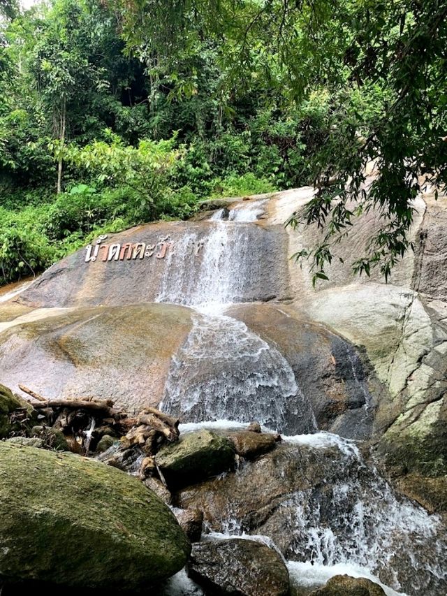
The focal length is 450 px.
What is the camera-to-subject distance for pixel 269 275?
1097 centimetres

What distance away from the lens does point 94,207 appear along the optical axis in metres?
16.7

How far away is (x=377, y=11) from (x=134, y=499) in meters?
4.10

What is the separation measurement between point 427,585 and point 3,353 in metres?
6.96

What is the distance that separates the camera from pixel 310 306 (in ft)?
30.6

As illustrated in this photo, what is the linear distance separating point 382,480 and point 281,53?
467 centimetres

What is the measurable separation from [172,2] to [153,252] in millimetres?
8546

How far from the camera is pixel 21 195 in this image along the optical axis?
67.2 ft

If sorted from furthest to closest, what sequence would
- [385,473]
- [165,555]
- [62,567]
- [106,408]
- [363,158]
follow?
[106,408], [385,473], [363,158], [165,555], [62,567]

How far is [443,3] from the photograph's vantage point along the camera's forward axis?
9.90 feet

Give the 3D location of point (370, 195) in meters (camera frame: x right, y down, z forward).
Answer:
(1.16, -0.81, 3.53)

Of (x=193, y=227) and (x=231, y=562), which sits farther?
(x=193, y=227)

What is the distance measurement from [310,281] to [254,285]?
4.51ft

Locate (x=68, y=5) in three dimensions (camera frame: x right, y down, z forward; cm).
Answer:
(-726, -1371, 2097)

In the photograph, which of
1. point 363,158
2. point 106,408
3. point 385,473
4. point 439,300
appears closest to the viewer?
point 363,158

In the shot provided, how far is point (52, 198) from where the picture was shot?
2008cm

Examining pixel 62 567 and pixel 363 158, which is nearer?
pixel 62 567

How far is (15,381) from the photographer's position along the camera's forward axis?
23.1ft

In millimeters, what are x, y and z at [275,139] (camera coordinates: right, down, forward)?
(2352, -7168, 20188)

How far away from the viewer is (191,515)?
4.02m

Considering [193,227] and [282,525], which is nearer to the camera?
[282,525]

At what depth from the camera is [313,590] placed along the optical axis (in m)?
3.40

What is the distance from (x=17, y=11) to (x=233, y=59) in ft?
55.4
